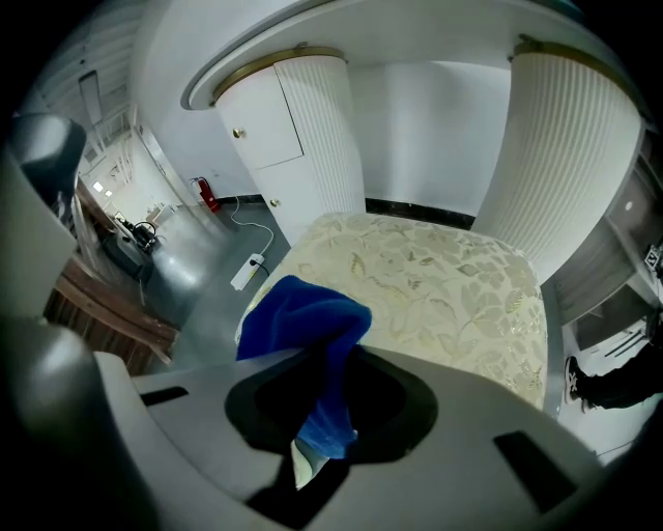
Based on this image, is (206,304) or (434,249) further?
(206,304)

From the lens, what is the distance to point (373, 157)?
67.1cm

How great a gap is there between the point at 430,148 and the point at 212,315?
1.356m

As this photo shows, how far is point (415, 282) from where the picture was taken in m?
0.143

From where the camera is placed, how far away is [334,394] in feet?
0.313

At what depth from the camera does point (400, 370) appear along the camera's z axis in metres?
0.066

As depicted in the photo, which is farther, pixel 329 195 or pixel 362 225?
pixel 329 195

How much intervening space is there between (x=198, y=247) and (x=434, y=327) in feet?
5.875

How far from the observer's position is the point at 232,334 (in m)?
0.637

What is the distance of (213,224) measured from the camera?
1418 millimetres

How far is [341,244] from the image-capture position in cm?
19.6

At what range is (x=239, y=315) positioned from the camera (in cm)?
69.1

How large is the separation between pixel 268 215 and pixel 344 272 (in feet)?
4.066

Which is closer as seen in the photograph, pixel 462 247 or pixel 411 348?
pixel 411 348

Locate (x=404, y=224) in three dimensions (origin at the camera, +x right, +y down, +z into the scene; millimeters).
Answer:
(96, -57, 197)

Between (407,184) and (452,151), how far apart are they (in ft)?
0.865

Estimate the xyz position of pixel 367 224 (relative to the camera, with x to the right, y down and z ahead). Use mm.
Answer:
(47, -58, 211)

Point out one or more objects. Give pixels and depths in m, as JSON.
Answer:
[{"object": "blue cloth", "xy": [305, 317], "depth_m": 0.104}]
